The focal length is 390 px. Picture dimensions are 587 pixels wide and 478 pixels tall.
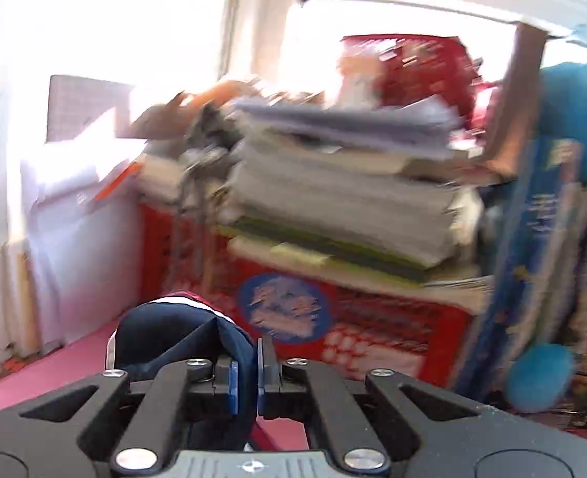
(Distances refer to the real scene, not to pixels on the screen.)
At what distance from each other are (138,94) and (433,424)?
17.73 inches

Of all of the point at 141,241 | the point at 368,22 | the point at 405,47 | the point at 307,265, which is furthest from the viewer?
the point at 368,22

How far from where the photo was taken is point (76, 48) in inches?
12.33

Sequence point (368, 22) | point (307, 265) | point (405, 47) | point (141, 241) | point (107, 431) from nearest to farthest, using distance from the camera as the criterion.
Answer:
point (107, 431), point (307, 265), point (405, 47), point (141, 241), point (368, 22)

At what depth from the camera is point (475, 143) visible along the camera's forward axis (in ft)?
1.042

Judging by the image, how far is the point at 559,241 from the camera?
0.314 m

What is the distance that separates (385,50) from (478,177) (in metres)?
0.150

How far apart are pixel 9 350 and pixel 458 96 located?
0.501m

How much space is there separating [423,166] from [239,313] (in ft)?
0.797

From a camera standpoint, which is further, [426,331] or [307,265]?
[426,331]

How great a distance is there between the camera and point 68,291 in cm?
33.9

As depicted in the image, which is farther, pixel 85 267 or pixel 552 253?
pixel 85 267

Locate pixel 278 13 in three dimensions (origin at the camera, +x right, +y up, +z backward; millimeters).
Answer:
(-16, 375, -568)

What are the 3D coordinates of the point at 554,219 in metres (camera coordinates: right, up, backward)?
(0.250, 0.021, -0.309)

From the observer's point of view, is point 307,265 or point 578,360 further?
point 578,360

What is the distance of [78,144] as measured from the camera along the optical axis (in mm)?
333

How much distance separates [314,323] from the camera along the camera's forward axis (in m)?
0.386

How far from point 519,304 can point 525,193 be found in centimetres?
10.5

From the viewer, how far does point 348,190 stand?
31.2 centimetres

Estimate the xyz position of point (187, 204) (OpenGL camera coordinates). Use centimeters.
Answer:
(-10.5, 3.5, -37.8)

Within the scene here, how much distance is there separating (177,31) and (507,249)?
18.67 inches

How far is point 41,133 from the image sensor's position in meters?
0.301

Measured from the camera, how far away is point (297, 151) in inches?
13.34
